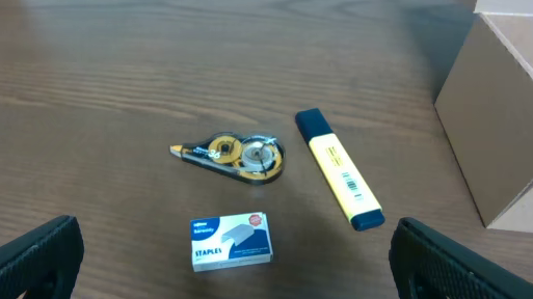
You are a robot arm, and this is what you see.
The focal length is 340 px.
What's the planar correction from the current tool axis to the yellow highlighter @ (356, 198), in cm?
8.9 centimeters right, 8.8 centimeters down
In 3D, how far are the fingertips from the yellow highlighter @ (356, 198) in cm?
17.5 centimeters
